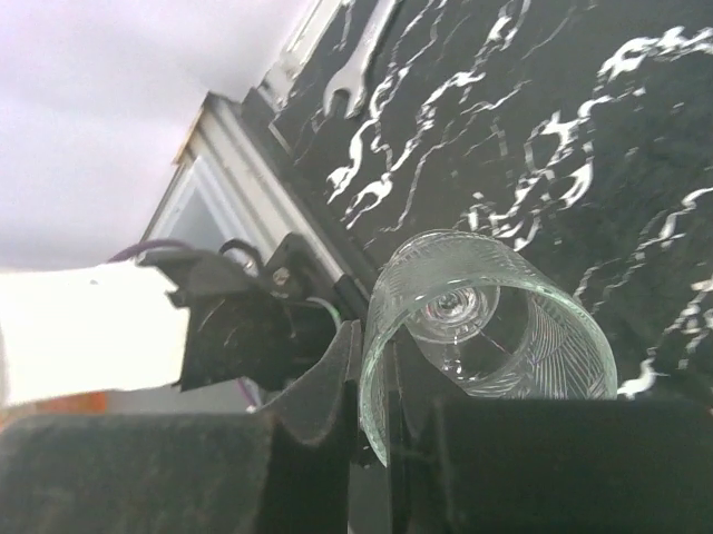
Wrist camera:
What is the depth value of the point at (257, 55) in inches? approx. 21.1 inches
Estimate the real-world distance between the point at (310, 417) and the point at (5, 149). I need it in inches. approx. 20.9 inches
Straight-line distance, the point at (289, 183) to the point at (257, 55) in inches? approx. 7.1 inches
How far from the camera would you say the point at (310, 417) is in inches? approx. 3.2 inches
If I drew a straight line from the point at (242, 385) to the point at (557, 90), how long would it be in inches? approx. 13.8 inches
